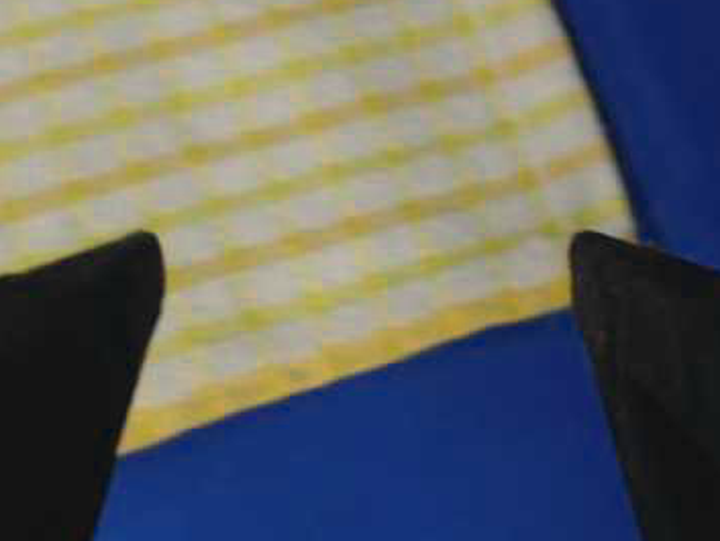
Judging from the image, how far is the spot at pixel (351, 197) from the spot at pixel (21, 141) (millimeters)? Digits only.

72

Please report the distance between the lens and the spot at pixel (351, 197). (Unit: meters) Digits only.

0.289

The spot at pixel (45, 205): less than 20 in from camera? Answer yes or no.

yes

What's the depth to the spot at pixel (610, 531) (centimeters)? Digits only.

27.2

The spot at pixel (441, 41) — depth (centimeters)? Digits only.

30.1

